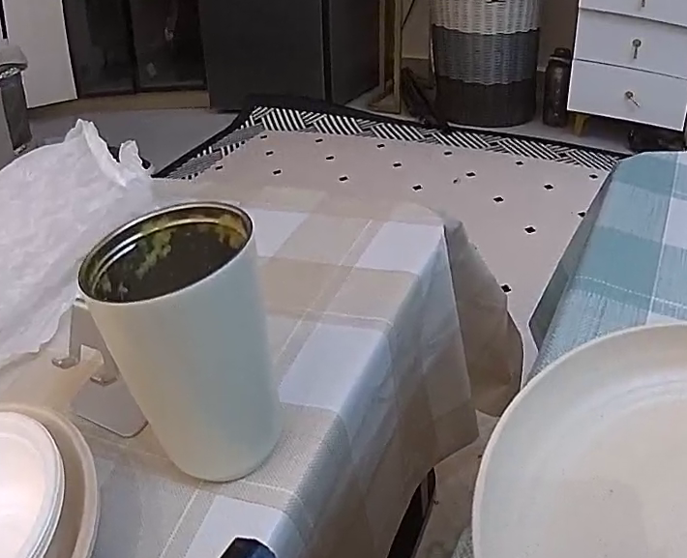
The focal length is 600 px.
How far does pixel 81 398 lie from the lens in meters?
0.392

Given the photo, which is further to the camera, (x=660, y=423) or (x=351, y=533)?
(x=351, y=533)

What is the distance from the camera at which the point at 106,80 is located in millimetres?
2930

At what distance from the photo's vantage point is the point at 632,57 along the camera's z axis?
61.24 inches

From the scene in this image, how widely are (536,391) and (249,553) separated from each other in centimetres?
12.8

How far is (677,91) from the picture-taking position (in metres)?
1.530

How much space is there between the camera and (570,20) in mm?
1803

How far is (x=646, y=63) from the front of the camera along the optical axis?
1542 mm

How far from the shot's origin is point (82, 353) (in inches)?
16.82

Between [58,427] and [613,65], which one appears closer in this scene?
[58,427]

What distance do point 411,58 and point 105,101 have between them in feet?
5.641

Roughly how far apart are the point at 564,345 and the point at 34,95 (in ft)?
11.783

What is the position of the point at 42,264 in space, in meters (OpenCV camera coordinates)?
(-0.265, -0.023, 0.470)

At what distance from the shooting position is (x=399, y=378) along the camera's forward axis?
47.6cm

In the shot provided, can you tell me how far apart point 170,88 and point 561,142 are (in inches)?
73.94

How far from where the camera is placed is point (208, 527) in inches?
12.03

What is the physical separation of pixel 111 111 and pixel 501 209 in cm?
216.8

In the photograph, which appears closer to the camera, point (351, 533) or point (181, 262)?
point (181, 262)

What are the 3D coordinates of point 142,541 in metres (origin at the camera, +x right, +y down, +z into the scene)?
(-0.121, 0.139, 0.299)

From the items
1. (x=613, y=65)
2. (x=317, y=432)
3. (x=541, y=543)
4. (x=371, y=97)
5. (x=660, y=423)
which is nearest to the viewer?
(x=541, y=543)

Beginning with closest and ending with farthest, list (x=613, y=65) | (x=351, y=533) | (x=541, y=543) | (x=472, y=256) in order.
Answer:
1. (x=541, y=543)
2. (x=351, y=533)
3. (x=472, y=256)
4. (x=613, y=65)

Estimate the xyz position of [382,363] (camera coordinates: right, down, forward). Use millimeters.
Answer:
(29, 62, 433)

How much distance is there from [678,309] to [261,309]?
21.6 cm
